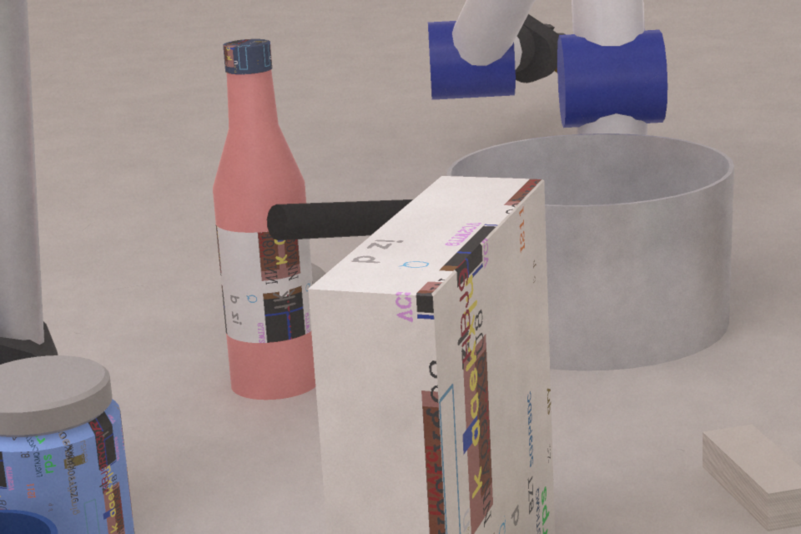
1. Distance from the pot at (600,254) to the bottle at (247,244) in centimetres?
22.9 centimeters.
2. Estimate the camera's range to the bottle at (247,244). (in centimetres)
105.7 centimeters.
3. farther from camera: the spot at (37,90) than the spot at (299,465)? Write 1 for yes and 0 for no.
1
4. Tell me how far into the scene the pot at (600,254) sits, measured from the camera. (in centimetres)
107.8 centimeters.
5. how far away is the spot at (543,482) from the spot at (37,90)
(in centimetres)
144.0 centimeters.
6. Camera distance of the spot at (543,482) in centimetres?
84.8 centimeters.
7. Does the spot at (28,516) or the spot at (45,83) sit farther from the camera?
The spot at (45,83).
